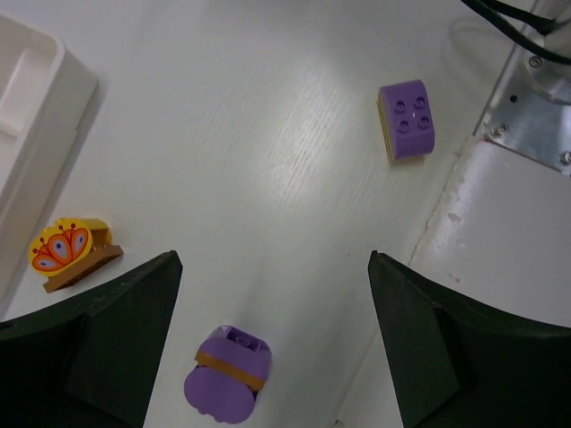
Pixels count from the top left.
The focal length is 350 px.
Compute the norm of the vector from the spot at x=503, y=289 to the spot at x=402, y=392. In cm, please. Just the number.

24.7

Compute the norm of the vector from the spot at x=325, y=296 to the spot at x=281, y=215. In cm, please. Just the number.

8.4

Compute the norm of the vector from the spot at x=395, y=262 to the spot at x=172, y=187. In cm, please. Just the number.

25.4

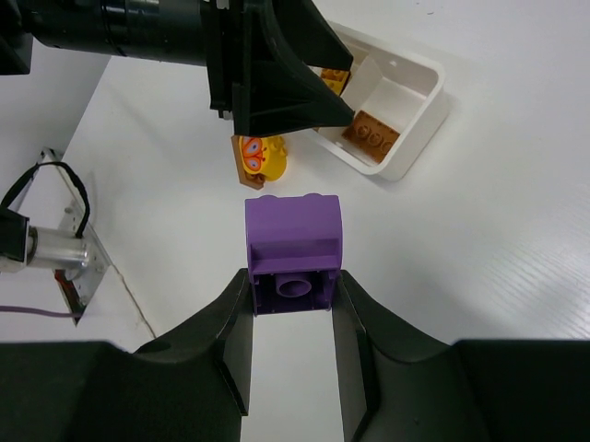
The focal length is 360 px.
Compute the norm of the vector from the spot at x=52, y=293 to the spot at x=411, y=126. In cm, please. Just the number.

68.9

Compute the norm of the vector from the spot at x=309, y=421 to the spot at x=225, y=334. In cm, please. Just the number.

30.4

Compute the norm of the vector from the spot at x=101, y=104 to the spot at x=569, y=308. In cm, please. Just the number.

78.1

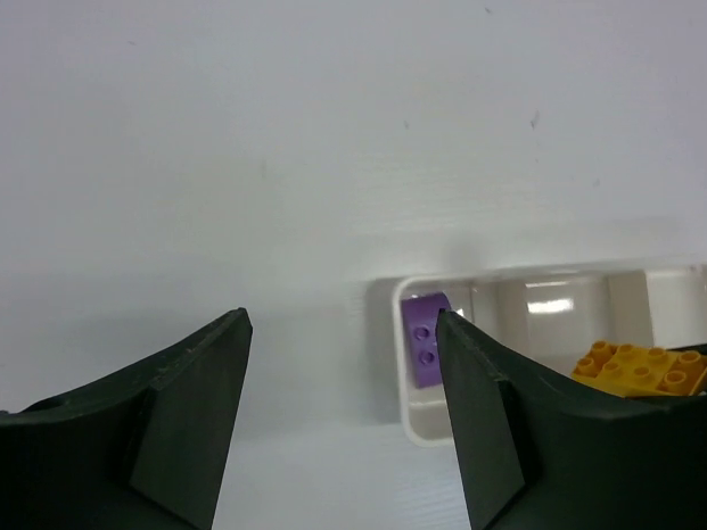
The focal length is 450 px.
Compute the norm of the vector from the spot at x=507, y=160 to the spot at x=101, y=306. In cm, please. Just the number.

30.4

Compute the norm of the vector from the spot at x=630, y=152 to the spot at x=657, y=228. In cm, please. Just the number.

6.2

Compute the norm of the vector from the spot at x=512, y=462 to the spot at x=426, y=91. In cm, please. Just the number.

30.2

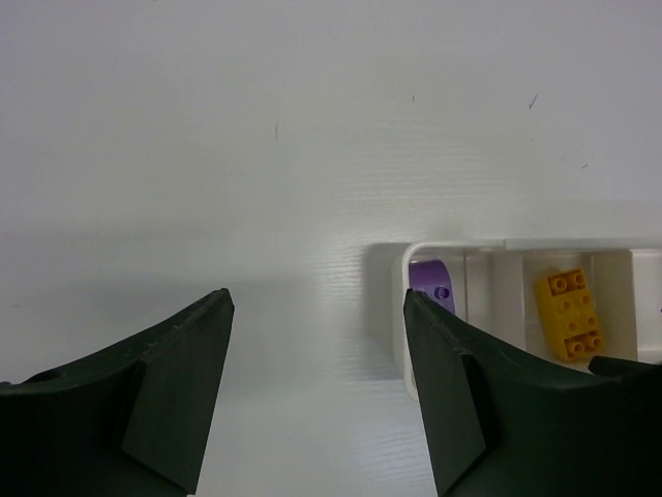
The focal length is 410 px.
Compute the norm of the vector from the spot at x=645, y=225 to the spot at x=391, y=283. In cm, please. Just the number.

22.5

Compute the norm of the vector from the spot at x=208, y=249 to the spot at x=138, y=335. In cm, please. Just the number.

19.0

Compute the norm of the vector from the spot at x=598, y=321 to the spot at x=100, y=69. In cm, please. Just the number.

40.9

